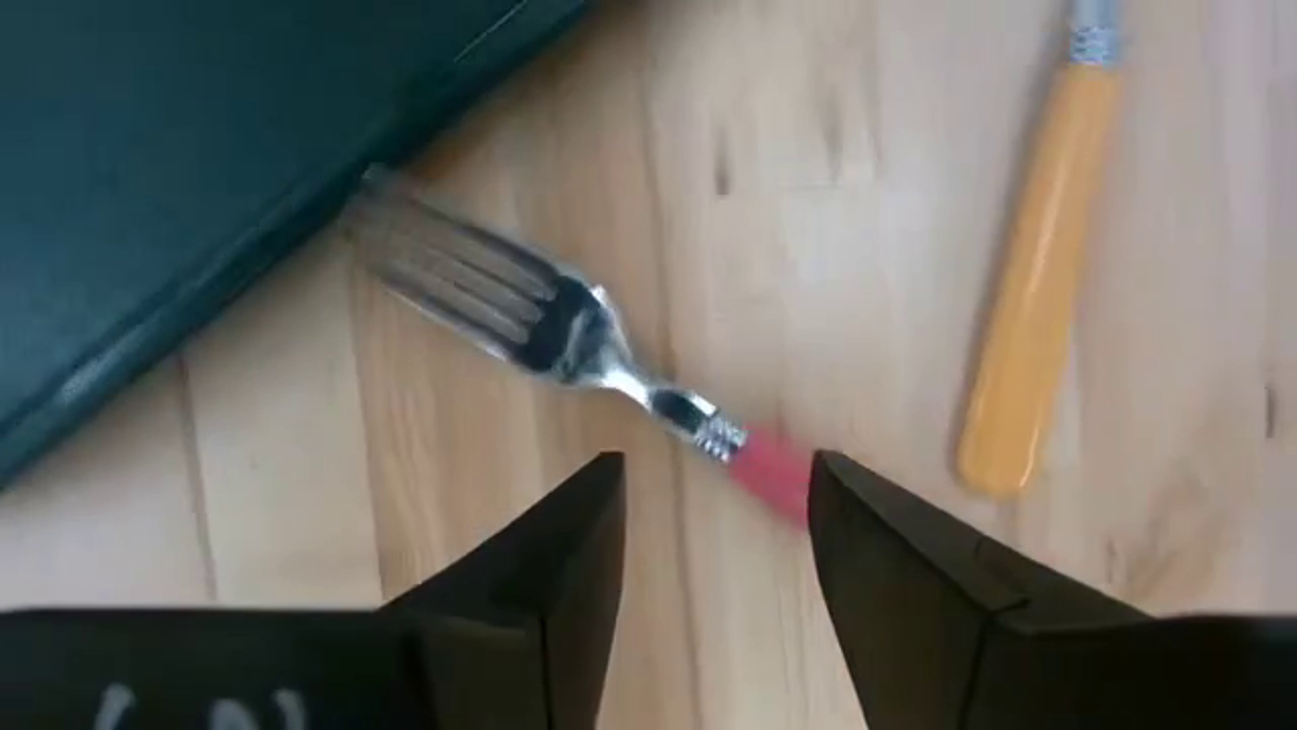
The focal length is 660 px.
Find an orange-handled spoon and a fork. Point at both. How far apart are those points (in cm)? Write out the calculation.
Orange-handled spoon: pixel (1034, 264), depth ≈ 14.6 cm
Fork: pixel (568, 347), depth ≈ 14.9 cm
Difference in the image plane ≈ 10.6 cm
Depth difference = 14.9 - 14.6 = 0.3 cm
Distance = sqrt(difference in the image plane^2 + depth difference^2) = sqrt(10.6^2 + 0.3^2) = 10.6 cm
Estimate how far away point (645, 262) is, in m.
0.154
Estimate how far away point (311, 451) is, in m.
0.160
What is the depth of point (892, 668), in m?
0.076
